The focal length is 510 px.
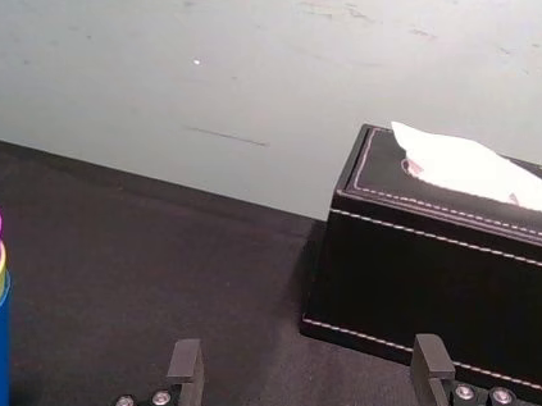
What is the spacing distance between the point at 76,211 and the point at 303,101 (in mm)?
357

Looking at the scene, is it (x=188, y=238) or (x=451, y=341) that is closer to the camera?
(x=451, y=341)

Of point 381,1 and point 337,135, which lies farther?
point 337,135

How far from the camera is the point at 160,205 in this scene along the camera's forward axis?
40.4 centimetres

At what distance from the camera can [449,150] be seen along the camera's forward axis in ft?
0.959

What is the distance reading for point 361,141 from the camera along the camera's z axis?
323 millimetres

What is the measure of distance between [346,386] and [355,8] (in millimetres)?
461

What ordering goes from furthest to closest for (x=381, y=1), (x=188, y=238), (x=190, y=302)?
(x=381, y=1) → (x=188, y=238) → (x=190, y=302)

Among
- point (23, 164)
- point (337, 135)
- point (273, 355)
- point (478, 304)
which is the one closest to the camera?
point (478, 304)

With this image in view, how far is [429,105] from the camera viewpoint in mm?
613

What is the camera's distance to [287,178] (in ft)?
2.302

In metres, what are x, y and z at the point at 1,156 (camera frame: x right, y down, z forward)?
(-0.232, -0.039, 0.440)

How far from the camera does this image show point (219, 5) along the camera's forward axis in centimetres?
63.1

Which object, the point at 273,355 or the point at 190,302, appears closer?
the point at 273,355

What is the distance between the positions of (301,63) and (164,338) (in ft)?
1.460

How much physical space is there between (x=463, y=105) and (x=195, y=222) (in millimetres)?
378

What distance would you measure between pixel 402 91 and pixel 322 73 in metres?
0.100

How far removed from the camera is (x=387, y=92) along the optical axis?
620mm

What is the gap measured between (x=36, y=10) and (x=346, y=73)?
42.4 cm

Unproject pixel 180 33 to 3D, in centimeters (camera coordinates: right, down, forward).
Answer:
(-11.5, -21.3, 65.9)

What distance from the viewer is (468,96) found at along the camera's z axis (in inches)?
23.53

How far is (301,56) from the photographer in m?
0.630

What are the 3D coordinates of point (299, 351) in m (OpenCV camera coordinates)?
(0.016, 0.085, 0.281)
